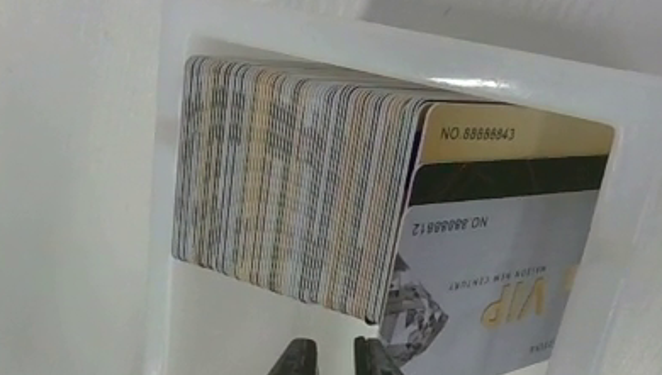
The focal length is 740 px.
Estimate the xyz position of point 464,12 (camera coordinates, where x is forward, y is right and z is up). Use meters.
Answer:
(0.226, 0.040, 0.052)

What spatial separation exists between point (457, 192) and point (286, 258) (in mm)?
46

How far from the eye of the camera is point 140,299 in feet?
1.029

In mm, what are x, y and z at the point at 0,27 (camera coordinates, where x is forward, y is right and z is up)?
(318, -139, 66)

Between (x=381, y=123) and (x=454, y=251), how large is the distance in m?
0.032

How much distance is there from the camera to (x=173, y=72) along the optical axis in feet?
0.609

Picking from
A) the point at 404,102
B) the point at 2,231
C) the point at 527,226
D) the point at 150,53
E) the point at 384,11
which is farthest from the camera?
the point at 2,231

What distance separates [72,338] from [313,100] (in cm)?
22.8

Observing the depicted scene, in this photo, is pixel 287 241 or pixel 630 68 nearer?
pixel 287 241

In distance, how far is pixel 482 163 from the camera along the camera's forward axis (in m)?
0.157

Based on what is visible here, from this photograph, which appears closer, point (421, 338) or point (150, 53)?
point (421, 338)

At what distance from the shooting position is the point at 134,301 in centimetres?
31.5

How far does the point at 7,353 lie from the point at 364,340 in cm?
28.1

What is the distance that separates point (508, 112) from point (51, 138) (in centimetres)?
22.3

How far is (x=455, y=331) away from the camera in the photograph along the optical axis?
6.68 inches

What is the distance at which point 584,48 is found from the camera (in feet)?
0.693

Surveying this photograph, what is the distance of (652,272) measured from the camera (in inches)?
8.38

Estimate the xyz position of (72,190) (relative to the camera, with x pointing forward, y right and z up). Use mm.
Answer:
(319, -111, -2)

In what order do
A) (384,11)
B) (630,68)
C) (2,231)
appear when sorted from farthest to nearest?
(2,231), (384,11), (630,68)

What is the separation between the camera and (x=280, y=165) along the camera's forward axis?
0.172 m

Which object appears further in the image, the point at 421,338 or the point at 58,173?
the point at 58,173

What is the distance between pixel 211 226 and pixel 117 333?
0.163 m

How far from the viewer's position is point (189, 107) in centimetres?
18.1
